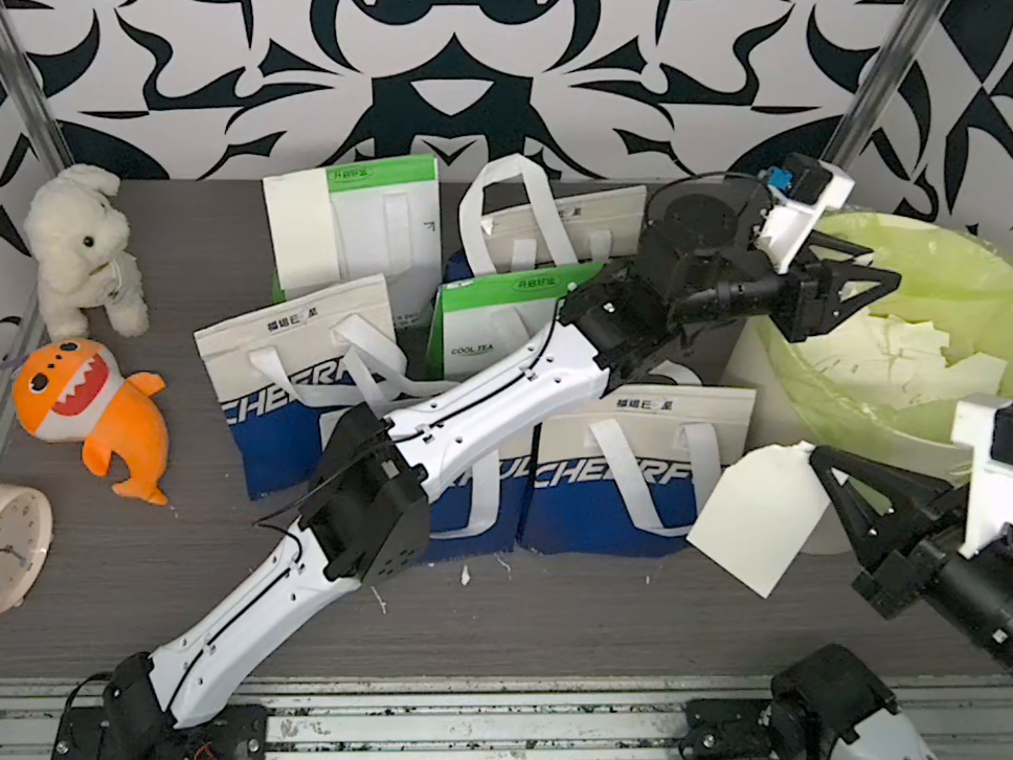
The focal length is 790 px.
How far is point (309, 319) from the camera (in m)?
0.792
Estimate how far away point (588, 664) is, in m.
0.802
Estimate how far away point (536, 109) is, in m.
1.192
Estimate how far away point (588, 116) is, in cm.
119.9
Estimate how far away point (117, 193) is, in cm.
102.0
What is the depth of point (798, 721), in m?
0.659
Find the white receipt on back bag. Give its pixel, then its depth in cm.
(299, 205), 90.1 cm
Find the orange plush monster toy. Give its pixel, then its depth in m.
(66, 390), 0.904 m
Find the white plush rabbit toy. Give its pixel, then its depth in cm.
(75, 235), 92.5 cm
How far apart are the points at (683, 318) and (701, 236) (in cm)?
9.7
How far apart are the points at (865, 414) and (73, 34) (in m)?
1.036
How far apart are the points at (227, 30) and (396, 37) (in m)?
0.231
